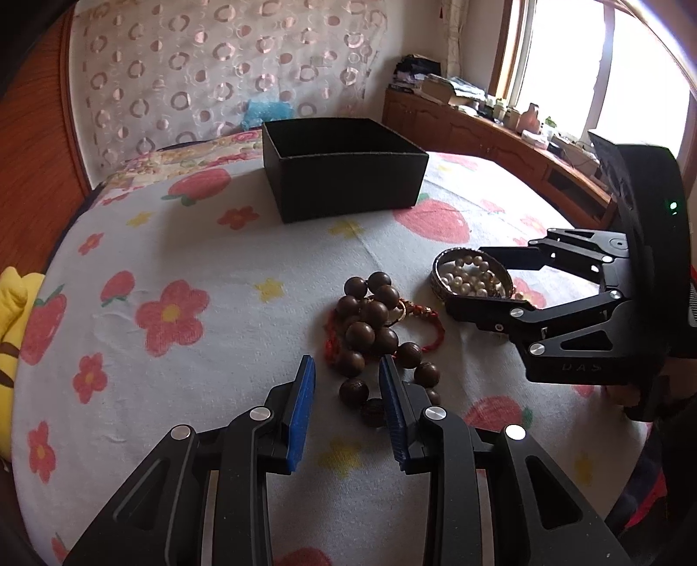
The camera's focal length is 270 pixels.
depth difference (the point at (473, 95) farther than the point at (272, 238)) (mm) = 1046
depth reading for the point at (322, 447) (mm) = 107
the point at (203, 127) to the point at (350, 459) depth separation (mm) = 1357
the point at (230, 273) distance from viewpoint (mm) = 168
